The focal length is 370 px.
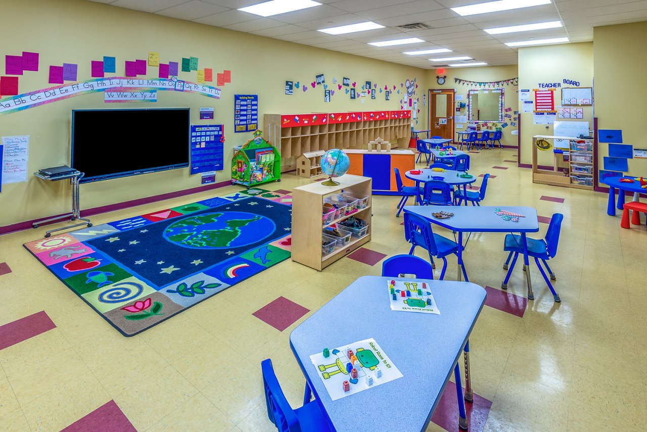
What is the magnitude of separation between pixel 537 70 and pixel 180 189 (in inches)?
340

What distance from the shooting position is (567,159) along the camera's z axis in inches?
335

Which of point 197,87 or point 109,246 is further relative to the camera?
point 197,87

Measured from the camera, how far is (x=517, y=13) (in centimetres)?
579

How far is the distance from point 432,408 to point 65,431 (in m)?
1.96

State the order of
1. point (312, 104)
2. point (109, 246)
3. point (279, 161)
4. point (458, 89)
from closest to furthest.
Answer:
point (109, 246), point (279, 161), point (312, 104), point (458, 89)

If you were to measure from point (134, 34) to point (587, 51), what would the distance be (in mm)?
9289

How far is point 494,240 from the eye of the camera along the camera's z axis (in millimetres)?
4789

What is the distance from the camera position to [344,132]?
9945 mm

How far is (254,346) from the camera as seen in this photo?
265 cm

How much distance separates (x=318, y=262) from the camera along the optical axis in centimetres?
388

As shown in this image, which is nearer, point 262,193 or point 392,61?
point 262,193

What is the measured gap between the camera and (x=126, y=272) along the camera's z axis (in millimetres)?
3762

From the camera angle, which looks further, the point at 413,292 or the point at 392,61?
the point at 392,61

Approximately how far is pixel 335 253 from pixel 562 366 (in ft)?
7.45

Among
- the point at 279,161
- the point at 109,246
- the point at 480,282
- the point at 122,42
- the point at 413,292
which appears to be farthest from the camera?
the point at 279,161

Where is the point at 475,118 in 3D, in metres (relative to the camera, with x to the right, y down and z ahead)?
(5.95, -3.80, 14.36)

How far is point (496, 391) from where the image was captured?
87.7 inches

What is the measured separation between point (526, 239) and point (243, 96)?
19.4 ft

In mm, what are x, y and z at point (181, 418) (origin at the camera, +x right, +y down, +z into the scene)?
(-792, 1129, 2041)

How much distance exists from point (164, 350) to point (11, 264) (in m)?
2.62

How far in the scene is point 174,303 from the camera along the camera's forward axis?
3205 millimetres

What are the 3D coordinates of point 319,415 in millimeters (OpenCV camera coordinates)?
(-16, 820, 1506)
